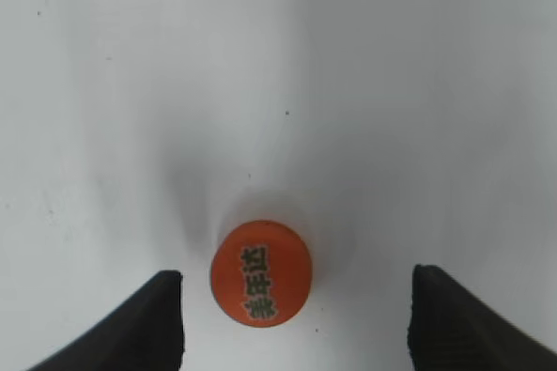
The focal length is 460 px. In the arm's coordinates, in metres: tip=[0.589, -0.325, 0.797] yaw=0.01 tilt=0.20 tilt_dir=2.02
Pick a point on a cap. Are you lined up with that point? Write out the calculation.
Cap: at (261, 272)
Where the gripper would land: (298, 301)
Gap right in the picture ≈ -0.009 m
Gap up in the picture ≈ 0.009 m
Picture right, in the arm's axes = (cos(yaw), sin(yaw)) = (cos(0.01), sin(0.01)) = (1.000, 0.010)
Picture up, in the arm's axes = (-sin(yaw), cos(yaw)) = (-0.010, 1.000)
Move = gap right × picture right + gap up × picture up = -0.009 × (1.000, 0.010) + 0.009 × (-0.010, 1.000) = (-0.009, 0.009) m
Target = tip + move = (0.589, -0.325) + (-0.009, 0.009) = (0.580, -0.316) m
Length of the move = √((-0.009)² + 0.009²) = 0.013 m
Lined up (within 0.02 m)? 0.013 < 0.02, so yes
